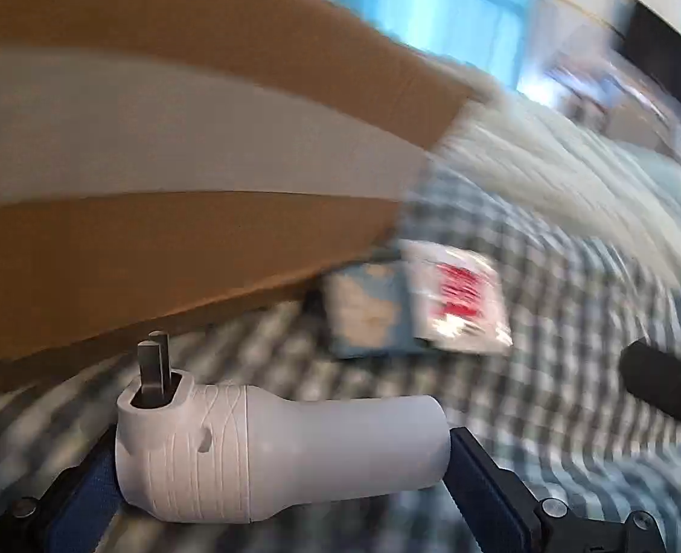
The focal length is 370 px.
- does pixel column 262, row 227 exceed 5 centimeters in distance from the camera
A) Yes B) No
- A) Yes
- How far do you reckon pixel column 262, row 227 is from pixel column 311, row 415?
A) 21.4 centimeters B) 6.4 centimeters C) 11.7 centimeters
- B) 6.4 centimeters
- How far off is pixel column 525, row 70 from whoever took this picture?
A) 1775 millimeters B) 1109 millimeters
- A) 1775 millimeters
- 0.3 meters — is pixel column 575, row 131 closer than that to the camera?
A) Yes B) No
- B) No
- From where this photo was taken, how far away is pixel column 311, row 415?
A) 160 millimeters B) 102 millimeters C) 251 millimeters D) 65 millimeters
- B) 102 millimeters
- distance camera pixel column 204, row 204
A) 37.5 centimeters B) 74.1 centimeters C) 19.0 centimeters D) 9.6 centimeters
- D) 9.6 centimeters
